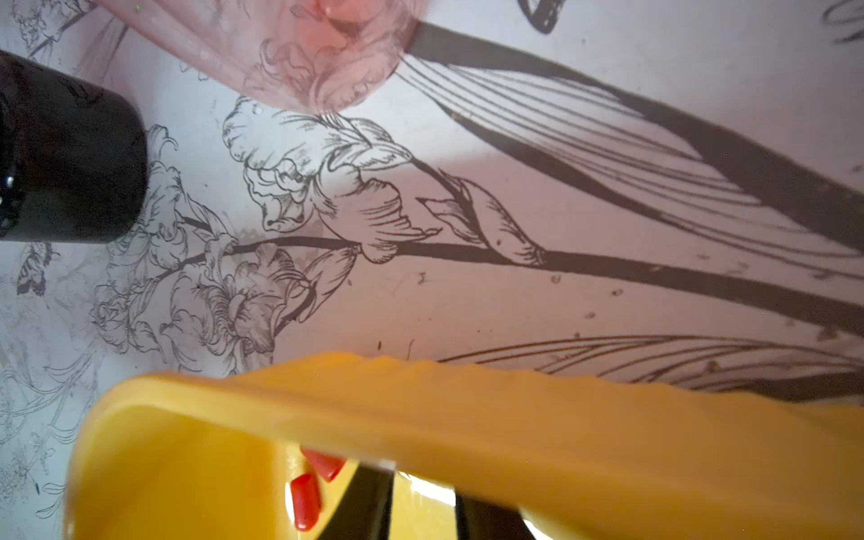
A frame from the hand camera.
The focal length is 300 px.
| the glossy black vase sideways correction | left: 18.3 centimeters |
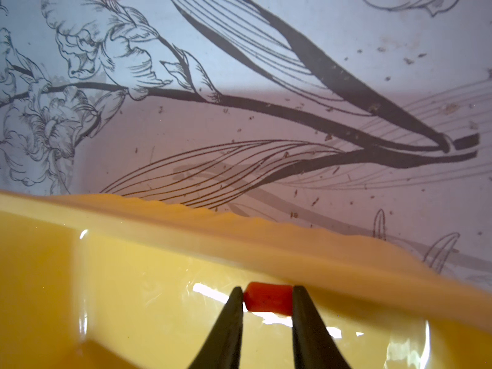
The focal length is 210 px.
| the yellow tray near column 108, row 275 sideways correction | left: 11.4 centimeters |
